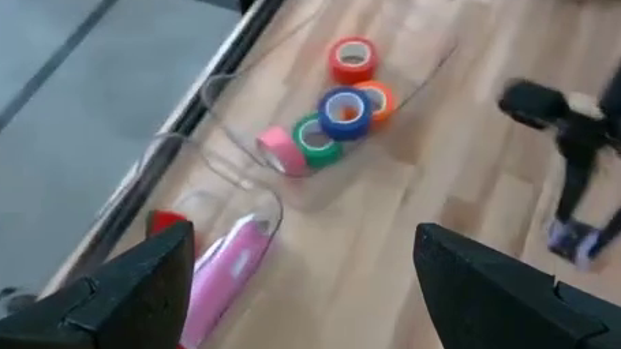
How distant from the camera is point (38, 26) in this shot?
198.1 centimetres

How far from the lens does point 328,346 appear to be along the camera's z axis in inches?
17.24

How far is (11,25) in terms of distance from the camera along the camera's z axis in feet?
6.570

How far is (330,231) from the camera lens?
0.496 meters

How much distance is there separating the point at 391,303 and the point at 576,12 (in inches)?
18.74

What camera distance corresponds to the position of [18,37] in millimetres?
1954

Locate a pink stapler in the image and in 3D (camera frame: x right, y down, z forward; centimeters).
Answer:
(224,271), at (-7.8, 8.8, 39.4)

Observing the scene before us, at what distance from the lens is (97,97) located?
1736 millimetres

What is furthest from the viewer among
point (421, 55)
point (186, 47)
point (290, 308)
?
point (186, 47)

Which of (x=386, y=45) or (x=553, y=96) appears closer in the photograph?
(x=553, y=96)

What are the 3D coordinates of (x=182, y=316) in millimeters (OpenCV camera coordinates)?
(-28, 31, 92)

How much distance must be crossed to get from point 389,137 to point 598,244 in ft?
0.868

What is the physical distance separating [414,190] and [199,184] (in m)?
0.253

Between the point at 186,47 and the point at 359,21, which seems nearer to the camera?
the point at 359,21

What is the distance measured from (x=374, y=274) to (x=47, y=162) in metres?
1.567

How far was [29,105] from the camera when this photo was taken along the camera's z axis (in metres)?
1.745

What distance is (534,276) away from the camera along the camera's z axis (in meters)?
0.081

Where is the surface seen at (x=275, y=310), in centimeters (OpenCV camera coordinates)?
(-3.8, 14.1, 45.8)
